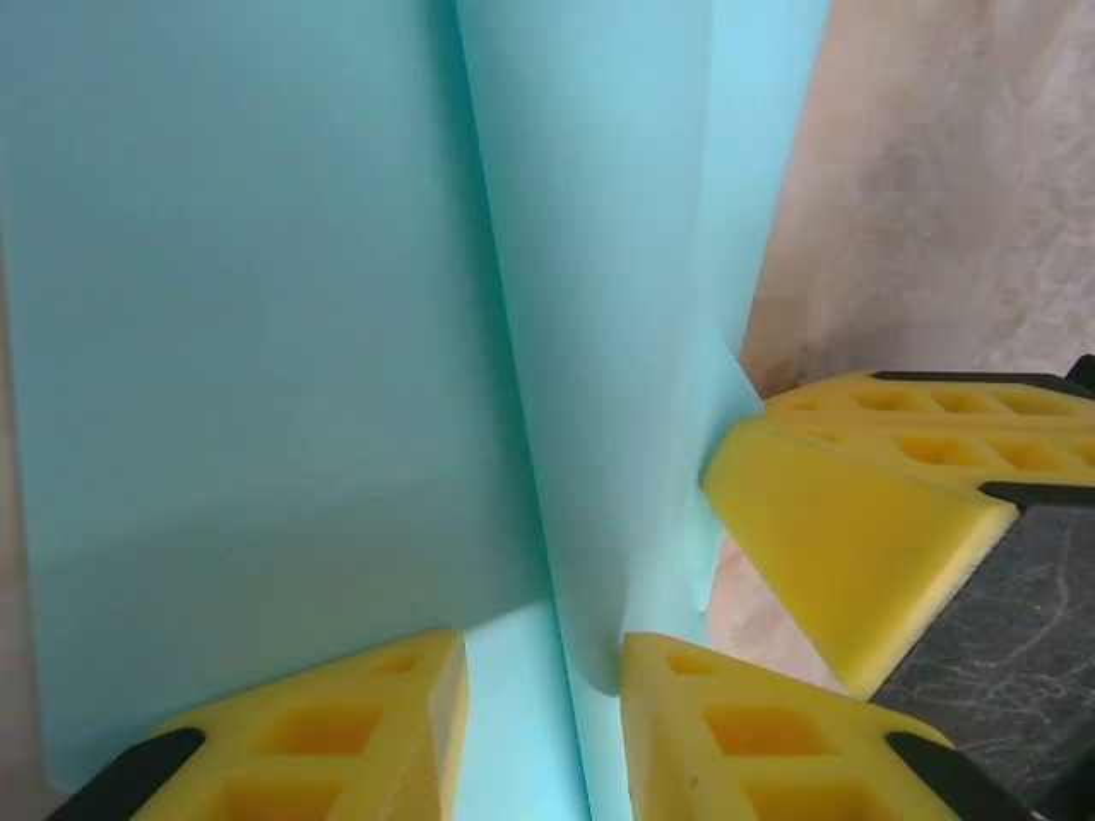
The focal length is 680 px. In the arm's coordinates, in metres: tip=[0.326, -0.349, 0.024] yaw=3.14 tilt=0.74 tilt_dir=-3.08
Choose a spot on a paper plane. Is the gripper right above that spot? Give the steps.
Paper plane: pixel (257, 342)
Where the gripper would land: (505, 632)
Error right in the picture ≈ -0.028 m
Error up in the picture ≈ 0.050 m
Picture right, in the arm's axes = (cos(yaw), sin(yaw)) = (cos(3.14), sin(3.14)) = (-1.000, 0.002)
Picture up, in the arm's axes = (-sin(yaw), cos(yaw)) = (-0.002, -1.000)
Move = error right * picture right + error up * picture up = -0.028 * (-1.000, 0.002) + 0.050 * (-0.002, -1.000) = (0.028, -0.050) m
New position = tip + move = (0.326, -0.349) + (0.028, -0.050) = (0.354, -0.399) m
Length of the move = sqrt(0.028^2 + (-0.050)^2) = 0.057 m
Lined up (within 0.02 m)? 0.057 >= 0.02, so no
